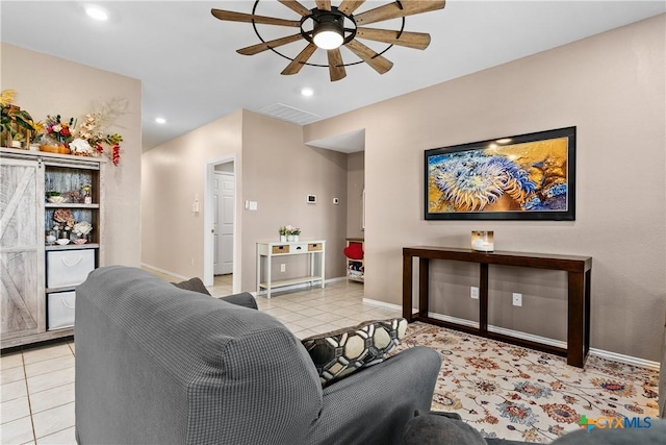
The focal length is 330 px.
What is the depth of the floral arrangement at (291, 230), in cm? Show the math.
Opposite edges: (278, 230), (300, 230)
Physical size ≈ 34.7 cm
Size in pixels = 300 - 278 = 22 px
Distance from the camera = focal length × physical size / size in pixels = 330 × 34.7 / 22 = 520.5 cm
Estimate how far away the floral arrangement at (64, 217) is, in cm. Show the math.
Opposite edges: (53, 219), (75, 219)
Physical size ≈ 22.0 cm
Size in pixels = 75 - 53 = 22 px
Distance from the camera = focal length × physical size / size in pixels = 330 × 22.0 / 22 = 330.0 cm
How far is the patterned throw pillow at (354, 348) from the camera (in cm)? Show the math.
Opposite edges: (313, 363), (407, 321)
Physical size ≈ 32.0 cm
Size in pixels = √((407 - 313)² + (363 - 321)²) = 103 px
Distance from the camera = focal length × physical size / size in pixels = 330 × 32.0 / 103 = 102.5 cm
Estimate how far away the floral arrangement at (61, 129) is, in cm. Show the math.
Opposite edges: (42, 124), (74, 131)
Physical size ≈ 31.3 cm
Size in pixels = √((74 - 42)² + (131 - 124)²) = 33 px
Distance from the camera = focal length × physical size / size in pixels = 330 × 31.3 / 33 = 313.0 cm
